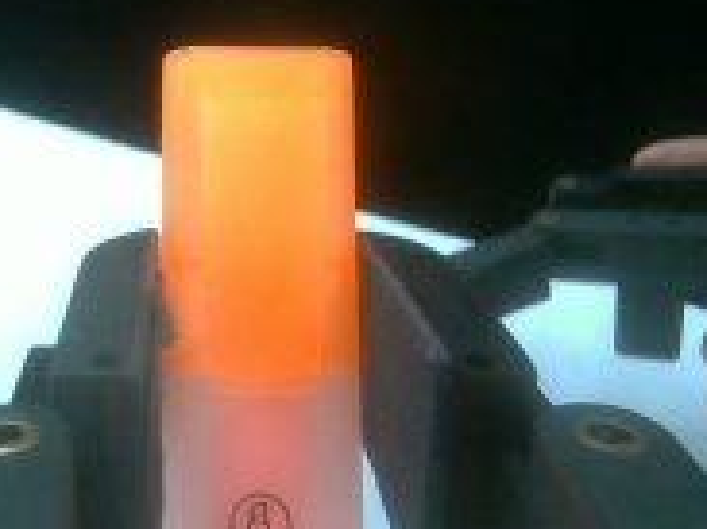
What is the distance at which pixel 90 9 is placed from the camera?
1.012 m

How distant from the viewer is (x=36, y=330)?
0.319 metres

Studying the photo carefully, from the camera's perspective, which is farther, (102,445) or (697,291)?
(697,291)

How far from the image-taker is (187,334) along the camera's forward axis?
0.092m

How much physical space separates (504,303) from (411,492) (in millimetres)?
185

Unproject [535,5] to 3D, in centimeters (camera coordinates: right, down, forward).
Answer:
(17.3, -25.6, 87.8)

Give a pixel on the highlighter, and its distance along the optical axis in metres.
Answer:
(256, 368), 0.092 metres

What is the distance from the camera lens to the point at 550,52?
89.2cm

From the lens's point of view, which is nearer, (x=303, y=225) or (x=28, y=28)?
(x=303, y=225)

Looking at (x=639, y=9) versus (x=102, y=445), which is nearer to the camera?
(x=102, y=445)

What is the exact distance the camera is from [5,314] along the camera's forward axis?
0.322 meters

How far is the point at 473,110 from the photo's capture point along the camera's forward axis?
3.056 ft

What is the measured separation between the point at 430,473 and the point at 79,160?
16.15 inches

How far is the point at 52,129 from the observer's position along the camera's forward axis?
473mm

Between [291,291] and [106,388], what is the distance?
2.9 cm

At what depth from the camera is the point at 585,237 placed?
0.265 meters

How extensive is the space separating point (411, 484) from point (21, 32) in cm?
112.3

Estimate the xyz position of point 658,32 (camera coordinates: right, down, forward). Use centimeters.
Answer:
(28.3, -22.2, 87.3)
